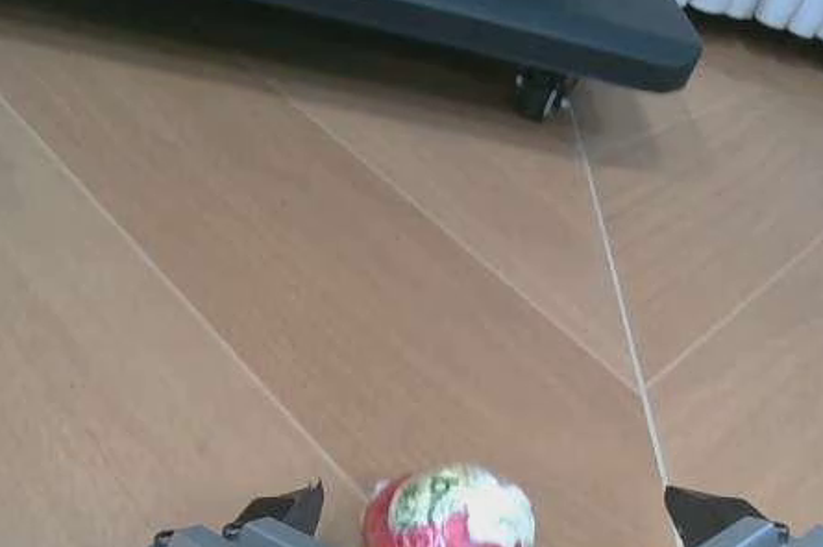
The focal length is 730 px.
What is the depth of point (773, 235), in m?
0.482
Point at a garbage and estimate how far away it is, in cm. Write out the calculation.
Location: (448, 516)
Edges: (367, 513), (533, 513)
Size in the image = 533 - 367 = 166 px
True size: about 5.2 cm
Distance = focal length * true size / size in the image = 730 * 5.2 / 166 = 22.9 cm
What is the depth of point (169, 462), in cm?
25.6
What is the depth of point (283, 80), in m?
0.447
